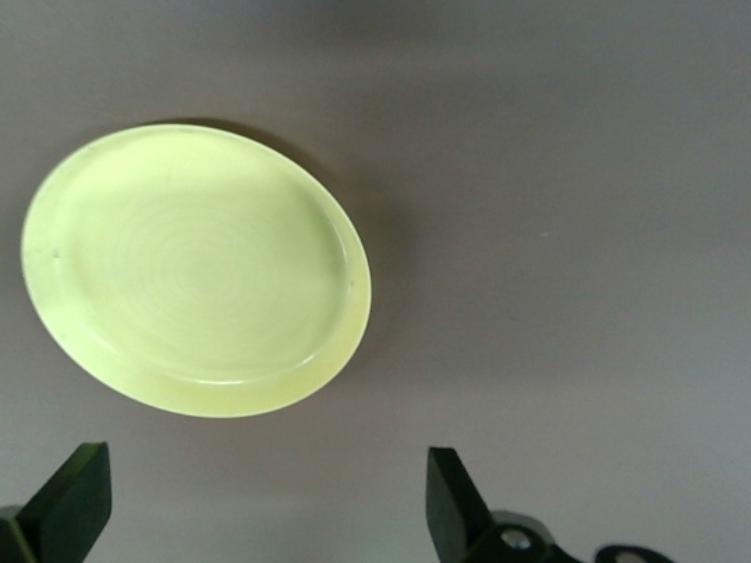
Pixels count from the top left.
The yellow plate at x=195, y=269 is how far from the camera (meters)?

0.302

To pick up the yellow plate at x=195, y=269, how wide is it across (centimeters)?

18.7

